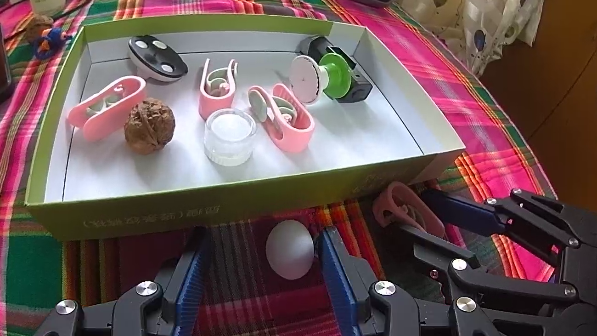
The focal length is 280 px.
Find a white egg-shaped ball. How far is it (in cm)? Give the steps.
Location: (291, 249)
Edge pixels: (287, 219), (293, 280)
Size in the image = sqrt((293 - 287)^2 + (280 - 219)^2) = 61 px
Real size ≈ 2.8 cm
Depth = focal length * real size / size in the image = 280 * 2.8 / 61 = 12.9 cm
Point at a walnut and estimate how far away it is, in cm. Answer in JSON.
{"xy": [150, 132], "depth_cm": 13.1}
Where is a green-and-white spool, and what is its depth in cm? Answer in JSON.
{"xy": [318, 77], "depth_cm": 17.1}
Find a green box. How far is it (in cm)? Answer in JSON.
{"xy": [219, 203], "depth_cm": 11.3}
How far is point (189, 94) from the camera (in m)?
0.179
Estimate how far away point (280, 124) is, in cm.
15.5
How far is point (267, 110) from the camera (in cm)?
16.4
